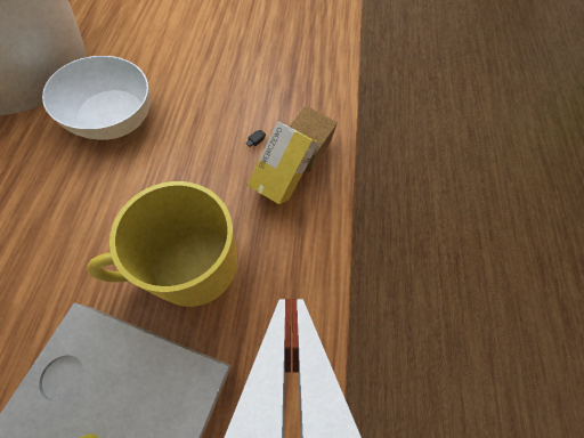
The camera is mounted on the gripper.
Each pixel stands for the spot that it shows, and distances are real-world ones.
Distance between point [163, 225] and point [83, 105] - 21 cm
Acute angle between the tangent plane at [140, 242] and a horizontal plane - 89 deg
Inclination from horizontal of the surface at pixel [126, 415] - 0 deg
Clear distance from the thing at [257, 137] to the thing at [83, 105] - 12 cm
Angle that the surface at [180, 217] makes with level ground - 89 deg
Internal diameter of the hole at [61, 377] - 3 cm
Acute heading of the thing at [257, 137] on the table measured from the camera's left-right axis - 48 deg
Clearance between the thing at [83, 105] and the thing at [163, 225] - 12 cm
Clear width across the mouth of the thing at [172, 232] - 8 cm
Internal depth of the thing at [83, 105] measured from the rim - 4 cm
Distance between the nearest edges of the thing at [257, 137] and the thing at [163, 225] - 11 cm
